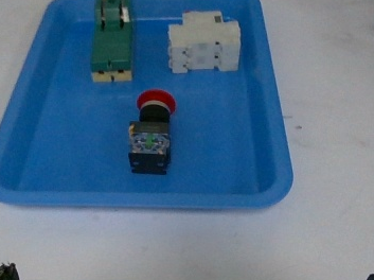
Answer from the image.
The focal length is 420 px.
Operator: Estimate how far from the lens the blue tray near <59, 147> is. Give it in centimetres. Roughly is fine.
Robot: 42 cm
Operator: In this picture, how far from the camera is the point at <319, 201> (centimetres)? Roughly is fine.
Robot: 38 cm
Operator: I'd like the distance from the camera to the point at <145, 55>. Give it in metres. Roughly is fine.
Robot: 0.51 m
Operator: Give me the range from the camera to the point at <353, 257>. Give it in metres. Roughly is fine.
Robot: 0.34 m
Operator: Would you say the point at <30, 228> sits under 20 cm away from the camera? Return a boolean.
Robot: False
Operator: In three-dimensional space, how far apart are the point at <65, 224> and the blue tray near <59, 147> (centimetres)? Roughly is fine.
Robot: 9 cm
